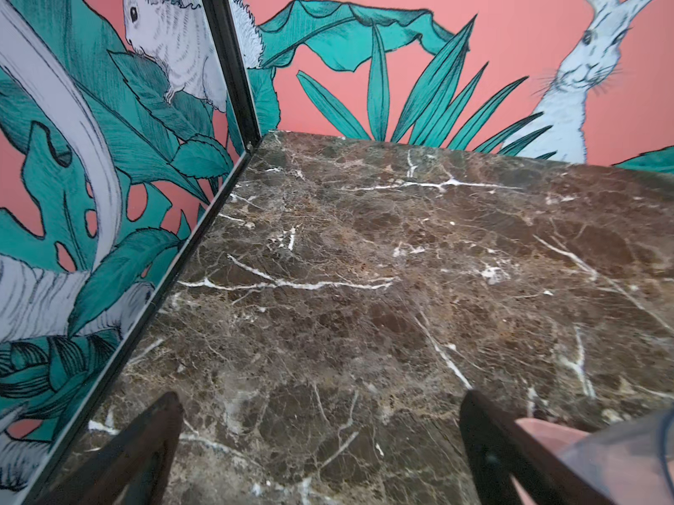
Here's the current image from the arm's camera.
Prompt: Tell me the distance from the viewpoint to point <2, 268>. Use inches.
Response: approx. 9.0 inches

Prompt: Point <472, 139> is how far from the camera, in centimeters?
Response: approx. 51.4 centimeters

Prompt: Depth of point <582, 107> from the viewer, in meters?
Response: approx. 0.449 meters

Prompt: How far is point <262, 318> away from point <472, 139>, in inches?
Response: approx. 17.9 inches

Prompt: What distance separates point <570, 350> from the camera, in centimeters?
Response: approx. 32.4 centimeters

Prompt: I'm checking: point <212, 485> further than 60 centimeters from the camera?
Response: no

